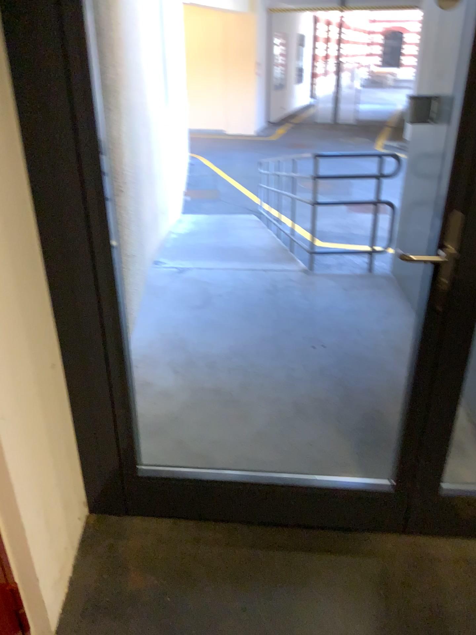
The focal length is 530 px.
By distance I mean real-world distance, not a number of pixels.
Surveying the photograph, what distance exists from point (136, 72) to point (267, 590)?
2.26m

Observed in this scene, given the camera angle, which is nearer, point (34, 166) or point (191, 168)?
point (34, 166)

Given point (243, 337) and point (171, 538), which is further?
point (243, 337)

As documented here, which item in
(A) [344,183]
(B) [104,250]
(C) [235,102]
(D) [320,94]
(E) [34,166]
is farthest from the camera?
(A) [344,183]

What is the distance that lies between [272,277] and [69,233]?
2.49 m

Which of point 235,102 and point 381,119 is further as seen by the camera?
point 381,119

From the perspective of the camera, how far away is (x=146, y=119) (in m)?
2.56

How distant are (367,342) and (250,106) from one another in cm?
147

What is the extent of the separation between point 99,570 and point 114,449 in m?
0.39

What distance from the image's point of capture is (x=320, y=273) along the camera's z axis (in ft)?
12.9

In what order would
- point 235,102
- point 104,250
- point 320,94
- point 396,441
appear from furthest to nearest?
point 320,94, point 235,102, point 396,441, point 104,250

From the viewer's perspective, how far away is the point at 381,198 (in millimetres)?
3713

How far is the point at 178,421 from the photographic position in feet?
7.93

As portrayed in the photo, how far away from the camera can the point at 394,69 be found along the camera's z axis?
3334mm

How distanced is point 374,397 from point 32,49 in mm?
2038

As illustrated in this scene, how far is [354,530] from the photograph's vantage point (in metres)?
1.87

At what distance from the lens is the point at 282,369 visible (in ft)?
9.24

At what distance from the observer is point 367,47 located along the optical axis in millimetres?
3305

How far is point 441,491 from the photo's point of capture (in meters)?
1.82

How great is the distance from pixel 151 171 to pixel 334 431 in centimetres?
155

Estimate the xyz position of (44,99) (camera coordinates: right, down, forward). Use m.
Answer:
(-0.48, -0.53, 1.32)

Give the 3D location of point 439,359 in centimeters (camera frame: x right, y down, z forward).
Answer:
(61, 15, 160)

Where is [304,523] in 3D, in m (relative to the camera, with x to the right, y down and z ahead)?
(0.24, 0.76, 1.89)
